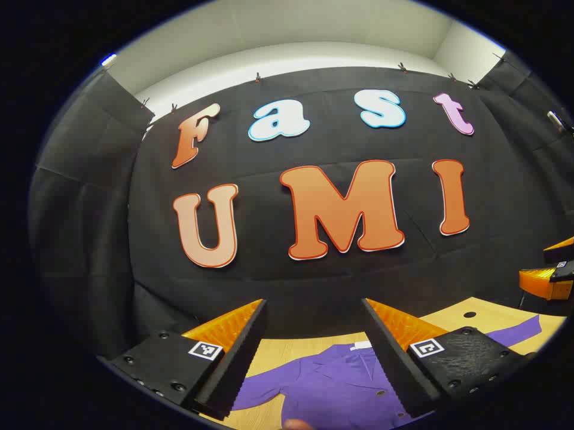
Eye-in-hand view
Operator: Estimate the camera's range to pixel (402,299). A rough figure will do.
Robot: about 0.57 m
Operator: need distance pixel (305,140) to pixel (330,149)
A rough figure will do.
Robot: about 0.10 m
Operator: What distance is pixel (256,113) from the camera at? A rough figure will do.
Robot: about 0.71 m
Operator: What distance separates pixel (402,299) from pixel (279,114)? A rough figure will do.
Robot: about 0.98 m
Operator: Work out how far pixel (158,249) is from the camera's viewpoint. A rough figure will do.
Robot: about 0.73 m
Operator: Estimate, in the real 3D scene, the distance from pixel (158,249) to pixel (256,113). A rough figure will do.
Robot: about 0.81 m
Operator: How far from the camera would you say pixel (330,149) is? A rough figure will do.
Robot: about 0.61 m
